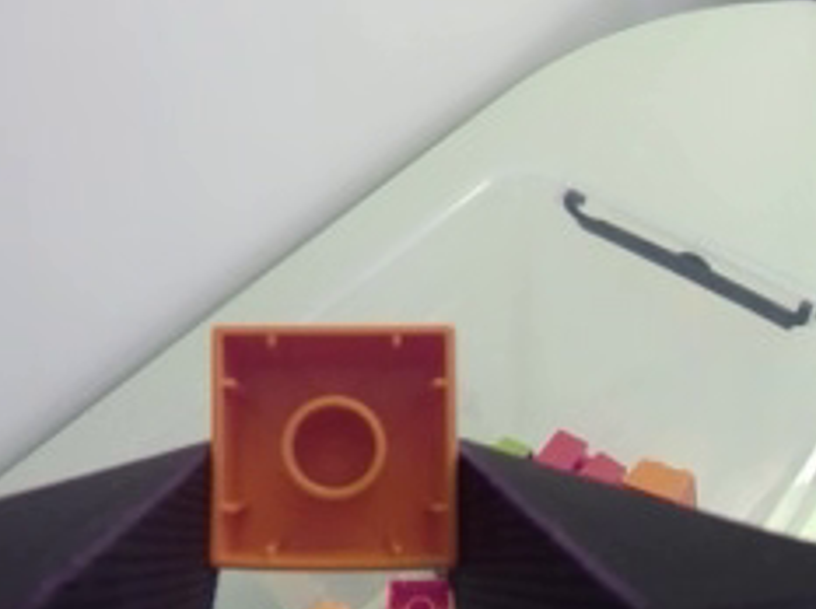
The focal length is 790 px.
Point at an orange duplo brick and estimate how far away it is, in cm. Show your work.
Pixel: (337, 393)
Endpoints: (334, 327), (334, 568)
Apparent span = 568 − 327 = 241 px
Actual span ≈ 3.3 cm
Distance from the camera = focal length × actual span / apparent span = 790 × 3.3 / 241 = 10.8 cm
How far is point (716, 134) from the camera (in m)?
0.625
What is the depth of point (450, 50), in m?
0.681
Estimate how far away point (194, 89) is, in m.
0.513
